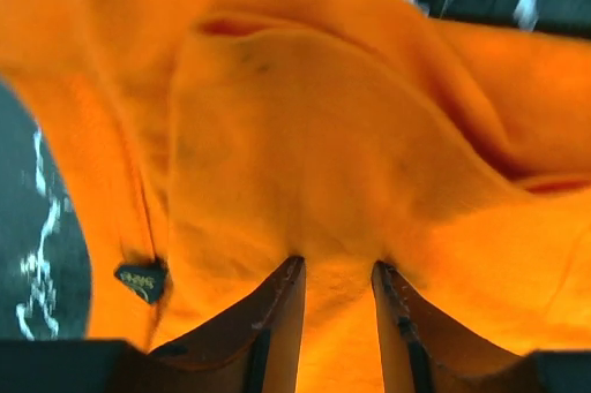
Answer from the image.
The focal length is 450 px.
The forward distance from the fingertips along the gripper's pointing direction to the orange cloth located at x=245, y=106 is 1.3 centimeters.
